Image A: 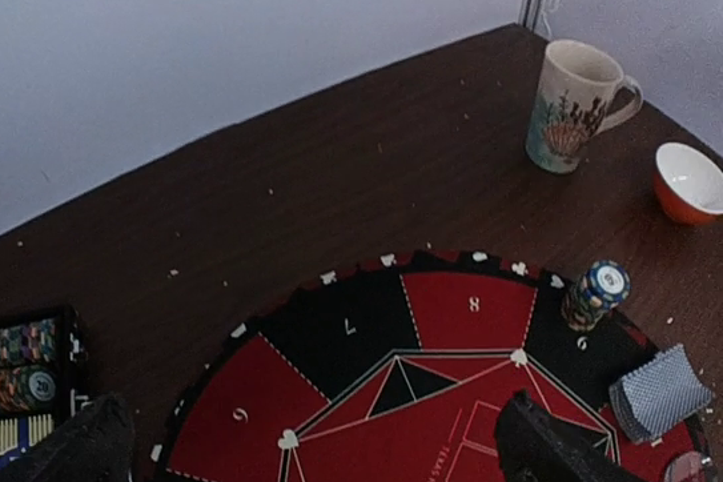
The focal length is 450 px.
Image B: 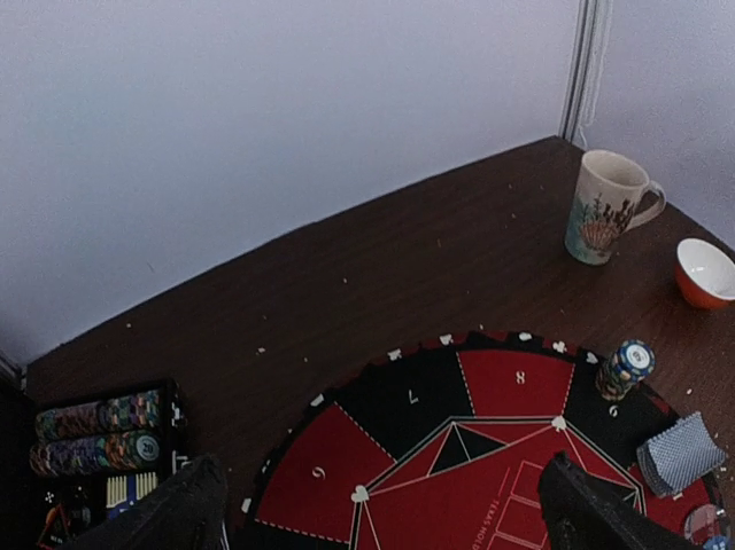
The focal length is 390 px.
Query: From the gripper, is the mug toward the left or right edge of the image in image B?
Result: Right.
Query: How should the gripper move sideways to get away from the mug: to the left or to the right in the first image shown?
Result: Left.
